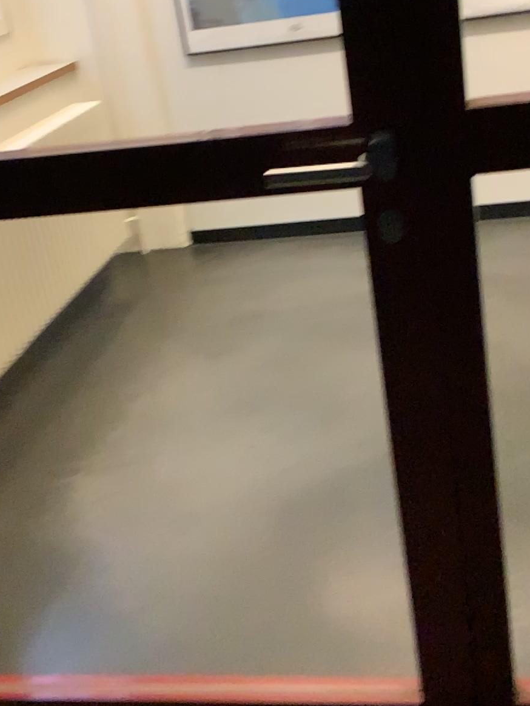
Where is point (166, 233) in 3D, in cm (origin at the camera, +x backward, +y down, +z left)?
(-439, -54, 45)

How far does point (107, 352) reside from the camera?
342 centimetres

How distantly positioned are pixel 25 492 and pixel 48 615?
544 millimetres

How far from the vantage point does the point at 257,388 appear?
9.90ft

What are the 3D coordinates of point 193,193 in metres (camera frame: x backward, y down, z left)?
(-1.34, -0.22, 0.10)

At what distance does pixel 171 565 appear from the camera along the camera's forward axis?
90.0 inches

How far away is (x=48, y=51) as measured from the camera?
3.96 metres

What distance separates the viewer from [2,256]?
3.16m

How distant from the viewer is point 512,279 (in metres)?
3.48

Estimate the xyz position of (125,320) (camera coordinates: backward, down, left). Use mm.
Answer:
(-3629, -124, 521)

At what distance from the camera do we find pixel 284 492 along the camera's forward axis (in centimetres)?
248

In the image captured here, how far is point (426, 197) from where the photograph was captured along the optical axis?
1278 mm

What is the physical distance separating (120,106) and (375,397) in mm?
1944

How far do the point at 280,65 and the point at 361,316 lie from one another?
3.92ft

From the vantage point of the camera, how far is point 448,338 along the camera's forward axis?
137cm

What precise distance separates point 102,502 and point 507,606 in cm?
109
